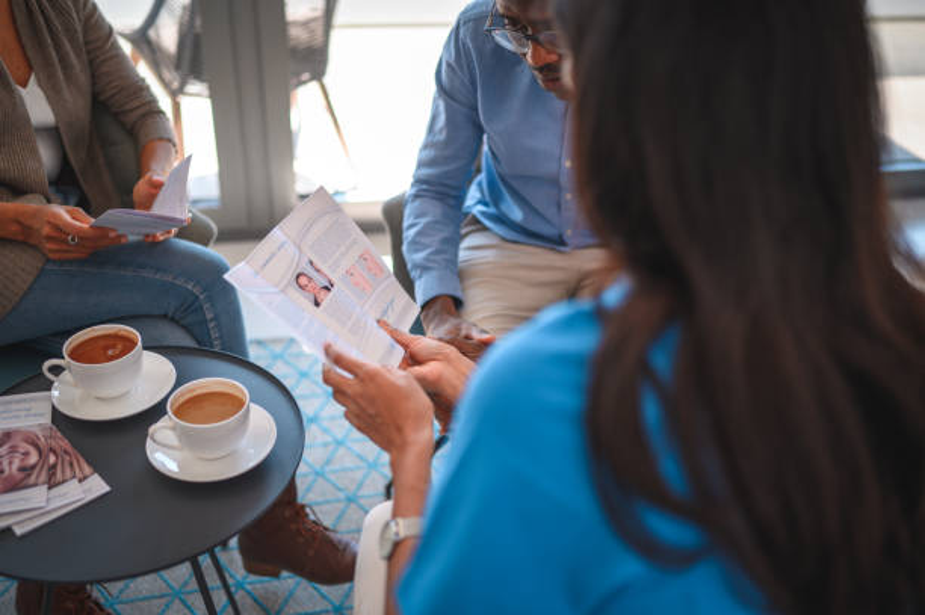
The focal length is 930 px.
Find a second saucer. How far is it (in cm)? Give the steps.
Pixel: (121, 404)
Endpoints: (55, 407), (176, 378)
Span in pixels = √((176 − 55)² + (407 − 378)²) = 124 px
Real span ≈ 16.3 cm
Distance = focal length × real span ÷ span in pixels = 930 × 16.3 ÷ 124 = 122.2 cm
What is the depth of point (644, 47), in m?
0.695
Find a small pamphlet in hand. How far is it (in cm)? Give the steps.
Pixel: (327, 283)
Endpoints: (268, 234), (402, 351)
Span in pixels = √((402 − 268)² + (351 − 234)²) = 178 px
Real span ≈ 22.1 cm
Distance = focal length × real span ÷ span in pixels = 930 × 22.1 ÷ 178 = 115.5 cm
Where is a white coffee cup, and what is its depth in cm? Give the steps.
Pixel: (103, 370)
Endpoints: (43, 369), (141, 361)
Span in pixels = √((141 − 43)² + (369 − 361)²) = 98 px
Real span ≈ 12.4 cm
Distance = focal length × real span ÷ span in pixels = 930 × 12.4 ÷ 98 = 117.7 cm
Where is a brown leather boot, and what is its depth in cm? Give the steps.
Pixel: (295, 544)
Endpoints: (247, 528), (354, 564)
Span in pixels = √((354 − 247)² + (564 − 528)²) = 113 px
Real span ≈ 17.1 cm
Distance = focal length × real span ÷ span in pixels = 930 × 17.1 ÷ 113 = 140.7 cm
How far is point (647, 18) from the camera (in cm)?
69.2
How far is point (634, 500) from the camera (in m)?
0.696
